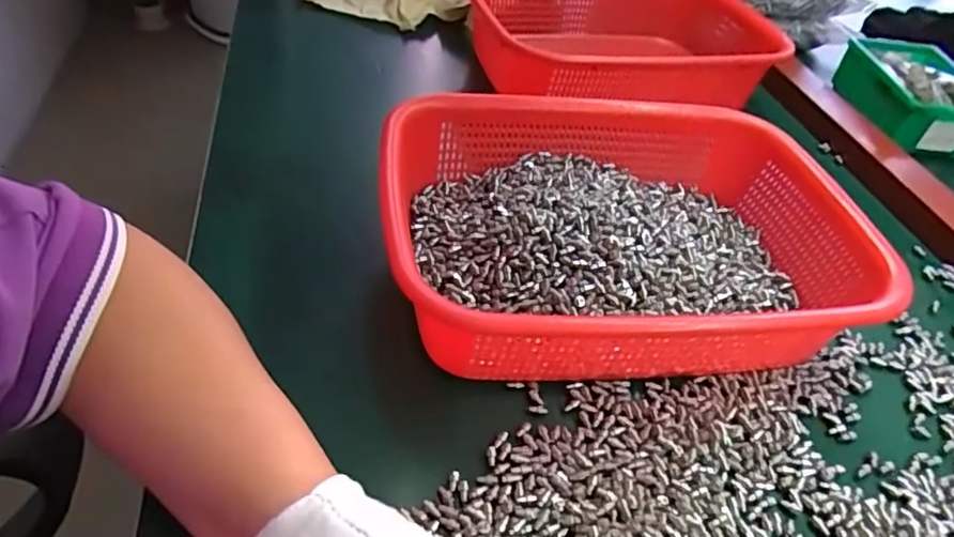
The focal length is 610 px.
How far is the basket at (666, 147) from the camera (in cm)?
38.0
